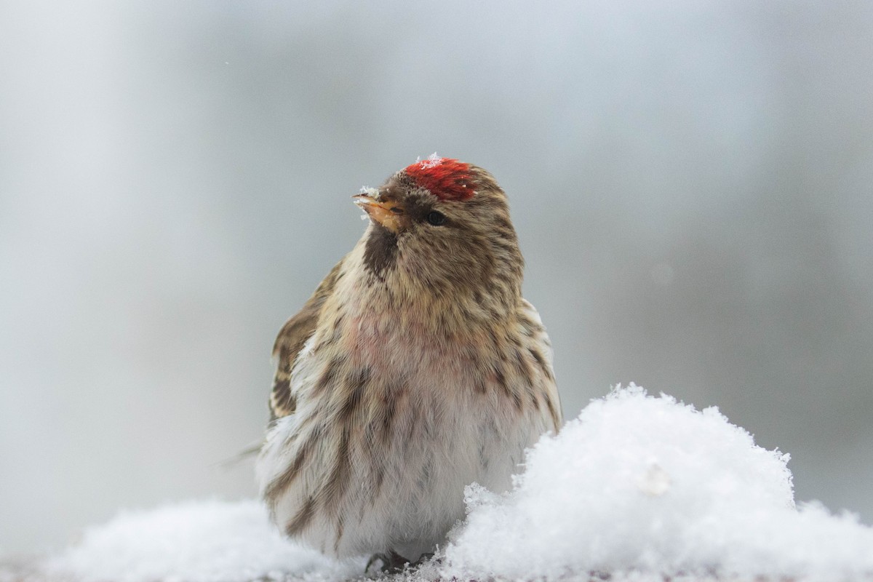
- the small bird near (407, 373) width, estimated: 0.060 m
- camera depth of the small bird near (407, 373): 0.229 m
